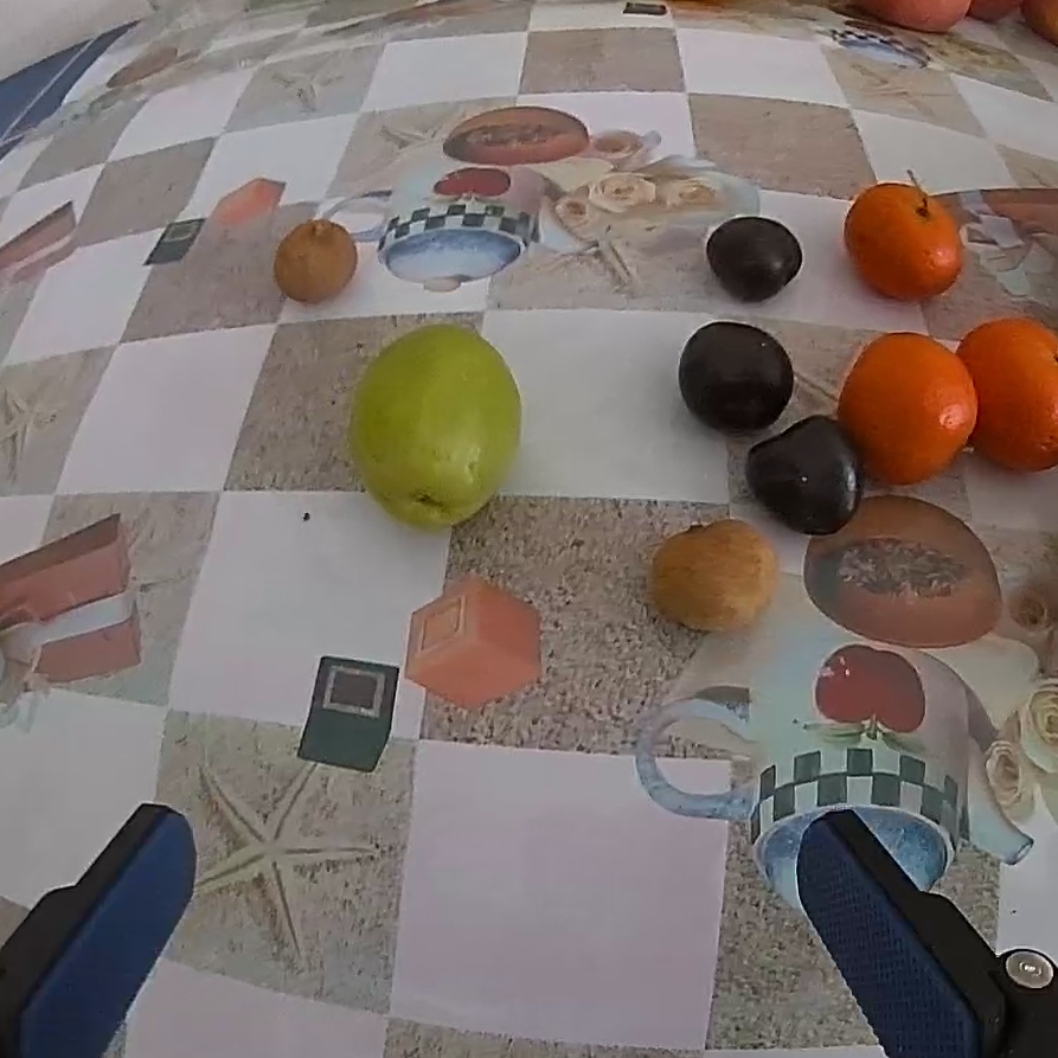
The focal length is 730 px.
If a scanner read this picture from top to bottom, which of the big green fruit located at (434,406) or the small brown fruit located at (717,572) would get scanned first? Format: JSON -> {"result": "the big green fruit"}
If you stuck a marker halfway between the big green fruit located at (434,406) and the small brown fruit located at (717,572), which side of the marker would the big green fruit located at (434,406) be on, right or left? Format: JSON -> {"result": "left"}
